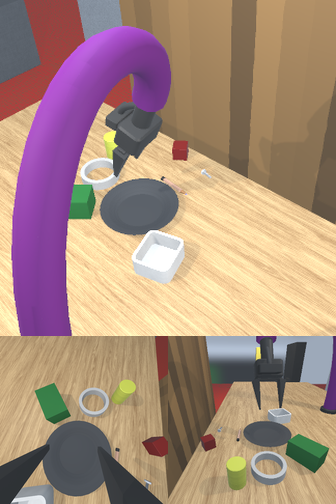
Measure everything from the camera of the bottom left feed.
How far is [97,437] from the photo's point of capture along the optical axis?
21.6 cm

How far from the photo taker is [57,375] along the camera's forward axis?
29.1cm

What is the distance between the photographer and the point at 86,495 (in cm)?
18.9

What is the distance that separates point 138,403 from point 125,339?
0.335 m

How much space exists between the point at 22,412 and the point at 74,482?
0.863ft

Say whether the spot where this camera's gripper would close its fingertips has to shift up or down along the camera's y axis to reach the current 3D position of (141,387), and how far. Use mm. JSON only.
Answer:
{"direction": "up", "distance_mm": 159}

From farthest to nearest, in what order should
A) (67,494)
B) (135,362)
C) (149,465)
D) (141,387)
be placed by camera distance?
(135,362) > (141,387) > (149,465) > (67,494)

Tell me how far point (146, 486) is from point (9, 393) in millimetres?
509

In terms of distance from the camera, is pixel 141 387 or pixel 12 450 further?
pixel 141 387

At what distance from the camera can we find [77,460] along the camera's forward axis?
0.680 feet

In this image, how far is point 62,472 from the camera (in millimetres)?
196

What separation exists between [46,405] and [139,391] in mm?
318

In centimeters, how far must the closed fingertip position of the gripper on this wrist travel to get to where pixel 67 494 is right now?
15.5

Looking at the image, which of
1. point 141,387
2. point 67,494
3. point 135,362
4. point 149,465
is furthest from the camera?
point 135,362

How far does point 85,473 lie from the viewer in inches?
7.79

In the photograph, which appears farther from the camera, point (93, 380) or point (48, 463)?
point (93, 380)

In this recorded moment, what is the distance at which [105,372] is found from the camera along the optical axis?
0.972 ft

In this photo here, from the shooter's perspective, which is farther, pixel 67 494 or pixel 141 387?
pixel 141 387

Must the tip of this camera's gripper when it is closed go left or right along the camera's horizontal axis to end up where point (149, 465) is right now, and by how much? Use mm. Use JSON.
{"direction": "right", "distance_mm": 198}

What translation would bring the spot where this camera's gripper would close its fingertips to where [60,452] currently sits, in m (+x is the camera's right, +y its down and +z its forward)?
(-0.052, 0.053, 0.110)

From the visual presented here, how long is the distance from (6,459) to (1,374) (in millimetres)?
320

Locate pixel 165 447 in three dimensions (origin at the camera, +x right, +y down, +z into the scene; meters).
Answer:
(0.203, 0.069, 0.186)

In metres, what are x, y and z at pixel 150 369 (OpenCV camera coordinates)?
(0.267, -0.203, 0.301)

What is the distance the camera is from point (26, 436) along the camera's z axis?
0.228 meters

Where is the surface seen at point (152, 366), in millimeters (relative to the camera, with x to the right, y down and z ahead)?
(281, -218, 305)

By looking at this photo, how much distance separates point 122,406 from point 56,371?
287 mm

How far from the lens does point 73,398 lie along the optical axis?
0.264 metres
